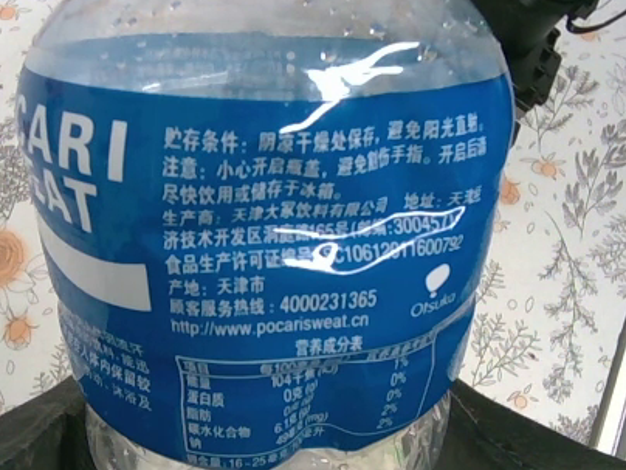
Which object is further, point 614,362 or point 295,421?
point 614,362

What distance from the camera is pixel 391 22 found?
0.068m

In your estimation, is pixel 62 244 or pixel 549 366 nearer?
pixel 62 244

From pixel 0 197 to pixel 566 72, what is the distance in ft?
1.399

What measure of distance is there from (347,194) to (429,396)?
0.115 ft

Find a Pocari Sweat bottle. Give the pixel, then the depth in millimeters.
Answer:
(254, 219), 59 millimeters

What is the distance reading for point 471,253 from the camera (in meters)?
0.073

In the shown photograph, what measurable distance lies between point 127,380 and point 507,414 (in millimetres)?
63

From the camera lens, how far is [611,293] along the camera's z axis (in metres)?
0.408

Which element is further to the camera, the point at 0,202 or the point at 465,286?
the point at 0,202

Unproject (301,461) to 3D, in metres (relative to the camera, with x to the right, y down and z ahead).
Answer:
(-0.002, 0.031, 0.081)

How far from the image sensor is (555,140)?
0.460 metres

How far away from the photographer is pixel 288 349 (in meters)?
0.065

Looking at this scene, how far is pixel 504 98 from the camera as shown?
2.87 inches

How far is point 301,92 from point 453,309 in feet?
0.108

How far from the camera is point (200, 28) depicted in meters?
0.063

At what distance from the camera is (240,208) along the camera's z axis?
5.8 centimetres

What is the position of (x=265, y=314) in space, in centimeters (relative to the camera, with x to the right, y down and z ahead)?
(-0.5, 0.8, 6.2)
